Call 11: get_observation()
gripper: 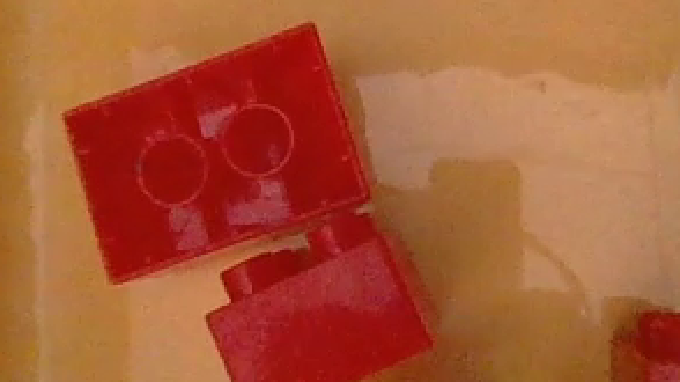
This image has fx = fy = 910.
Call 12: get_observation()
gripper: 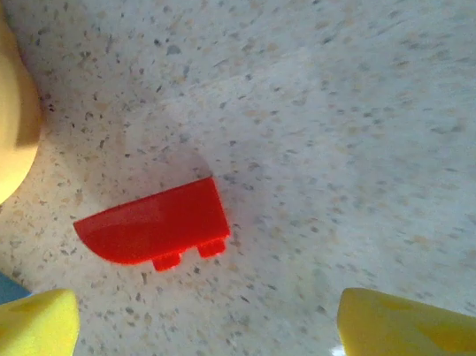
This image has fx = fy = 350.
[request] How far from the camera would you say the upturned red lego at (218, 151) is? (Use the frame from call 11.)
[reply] Around 6.1 in.
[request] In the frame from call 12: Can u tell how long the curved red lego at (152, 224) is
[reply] Around 1.7 in.
